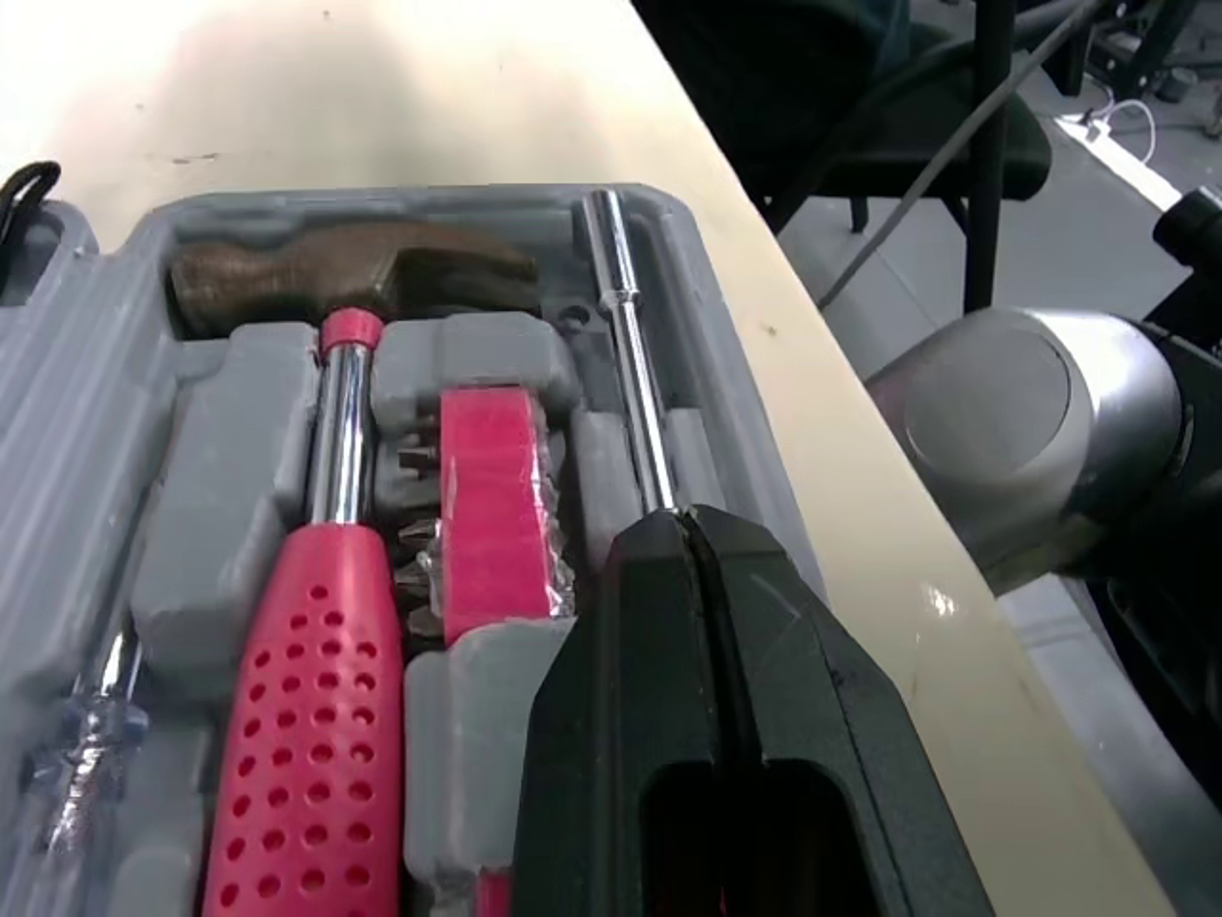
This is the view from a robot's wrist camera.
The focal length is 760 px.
<question>Teleop here, how wide is the pink bit holder so I can set the jaws?</question>
<answer>1.6 centimeters</answer>
<question>how far away is the pink bit holder from the camera in this shot</question>
<answer>Roughly 11.6 centimeters.</answer>
